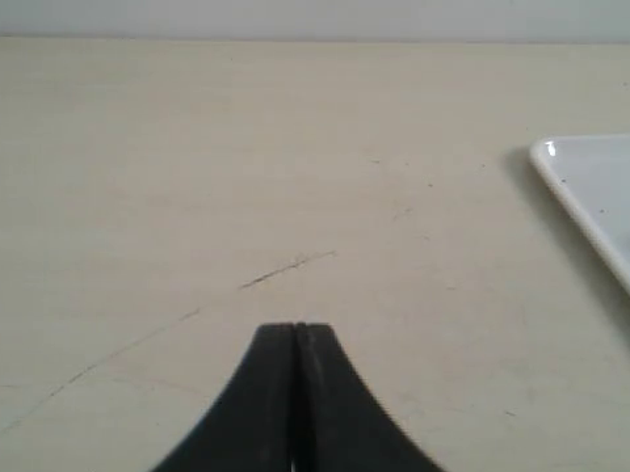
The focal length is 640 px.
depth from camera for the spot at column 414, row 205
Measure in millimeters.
443 mm, roughly.
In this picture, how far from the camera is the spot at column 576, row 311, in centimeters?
37.0 cm, roughly.
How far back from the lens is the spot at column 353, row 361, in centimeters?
Its depth is about 33.4 cm.
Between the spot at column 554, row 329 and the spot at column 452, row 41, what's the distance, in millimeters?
Just about 404 mm.
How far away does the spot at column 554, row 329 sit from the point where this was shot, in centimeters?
The depth is 35.9 cm.
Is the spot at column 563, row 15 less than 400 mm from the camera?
No.
